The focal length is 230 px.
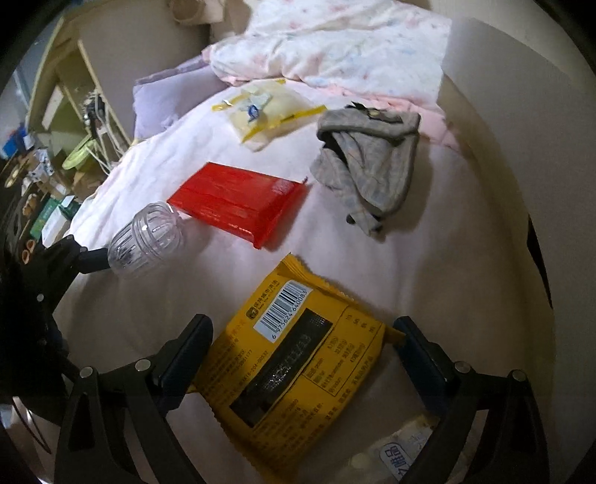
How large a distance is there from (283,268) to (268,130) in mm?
155

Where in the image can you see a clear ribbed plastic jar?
(147,240)

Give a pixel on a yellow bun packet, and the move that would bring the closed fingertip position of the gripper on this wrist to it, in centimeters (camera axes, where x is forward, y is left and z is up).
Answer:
[265,112], offset (6.7, 3.6, 17.7)

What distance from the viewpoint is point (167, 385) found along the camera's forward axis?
60mm

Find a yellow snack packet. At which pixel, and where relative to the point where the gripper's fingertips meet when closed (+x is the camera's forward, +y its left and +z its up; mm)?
[294, 361], offset (-37, 3, -10)

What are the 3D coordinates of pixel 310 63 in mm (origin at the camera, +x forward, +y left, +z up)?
(211, -13, 234)

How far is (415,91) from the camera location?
194 millimetres

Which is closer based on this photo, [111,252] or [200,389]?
[200,389]

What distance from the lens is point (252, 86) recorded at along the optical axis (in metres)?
0.221

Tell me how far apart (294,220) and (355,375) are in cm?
9.9

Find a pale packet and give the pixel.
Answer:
(402,454)

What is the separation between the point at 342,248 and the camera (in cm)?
13.9

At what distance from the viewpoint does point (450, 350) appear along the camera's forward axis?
98 mm

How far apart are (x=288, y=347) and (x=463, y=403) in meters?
0.075

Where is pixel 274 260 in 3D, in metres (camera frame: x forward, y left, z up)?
(0.135, 0.015, -0.004)

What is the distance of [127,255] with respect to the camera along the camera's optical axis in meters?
0.122

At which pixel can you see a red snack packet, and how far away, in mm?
[238,203], 143 mm

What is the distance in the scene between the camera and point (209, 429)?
0.085 m

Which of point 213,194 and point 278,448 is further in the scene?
point 213,194

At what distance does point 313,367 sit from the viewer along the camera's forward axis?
0.090 m

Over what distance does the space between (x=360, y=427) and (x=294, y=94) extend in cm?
29.2

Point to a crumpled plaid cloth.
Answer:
[373,156]

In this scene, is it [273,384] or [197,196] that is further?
[197,196]
